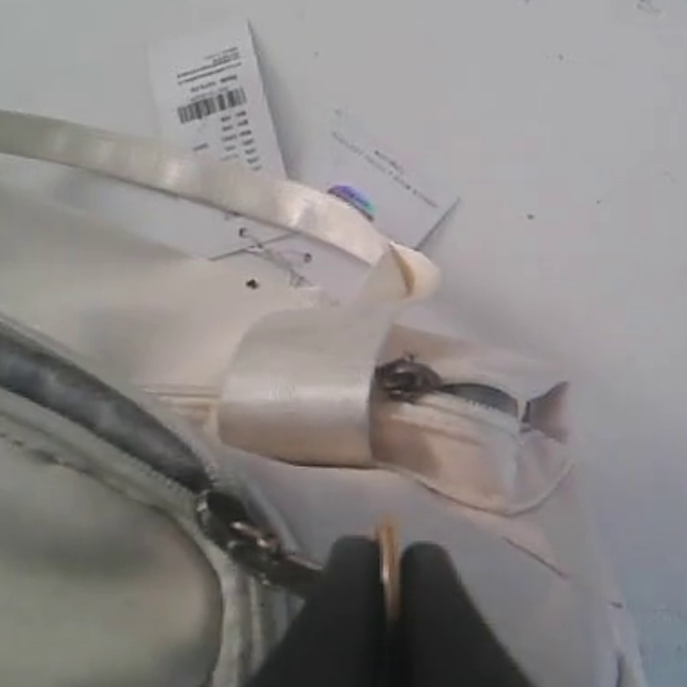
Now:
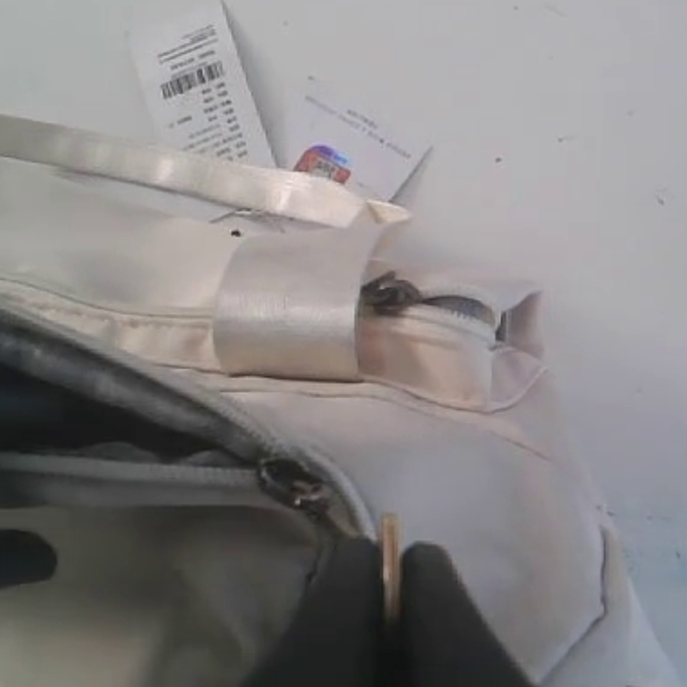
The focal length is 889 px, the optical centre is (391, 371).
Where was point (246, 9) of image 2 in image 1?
[274, 34]
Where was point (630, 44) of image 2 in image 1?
[676, 104]
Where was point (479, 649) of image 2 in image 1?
on the gripper
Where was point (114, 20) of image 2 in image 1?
[133, 34]
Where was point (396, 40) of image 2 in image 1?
[430, 80]
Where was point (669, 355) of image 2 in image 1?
out of view
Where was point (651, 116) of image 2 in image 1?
out of view
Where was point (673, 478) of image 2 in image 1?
out of view
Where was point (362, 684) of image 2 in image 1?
on the gripper
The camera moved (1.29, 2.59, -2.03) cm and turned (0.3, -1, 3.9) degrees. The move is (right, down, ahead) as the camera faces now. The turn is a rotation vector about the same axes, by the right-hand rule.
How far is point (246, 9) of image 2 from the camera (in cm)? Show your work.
Same point in image 1: (274, 34)
Lens distortion: small
With the camera's turn undone = (274, 34) rotated by (-0.3, 1, -3.9) degrees = (268, 48)
Disparity in y = 48 − 9 = 39 px
Pixels from centre = 48 − 371 = -323 px
Depth = (focal length × move down − pixels from centre × move ahead) ÷ disparity = (889 × 2.59 − (-323) × (-2.03)) ÷ 39 = (2302.51 − 655.69) ÷ 39 = 1646.82 ÷ 39 = 42.2 cm
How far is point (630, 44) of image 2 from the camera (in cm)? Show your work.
Same point in image 1: (676, 104)
Lens distortion: small
With the camera's turn undone = (676, 104) rotated by (-0.3, 1, -3.9) degrees = (674, 88)
Disparity in x = 674 − 630 = 44 px
Pixels from centre = 674 − 391 = 283 px
Depth = (focal length × move right − pixels from centre × move ahead) ÷ disparity = (889 × 1.29 − 283 × (-2.03)) ÷ 44 = (1146.81 − (-574.49)) ÷ 44 = 1721.3 ÷ 44 = 39.1 cm
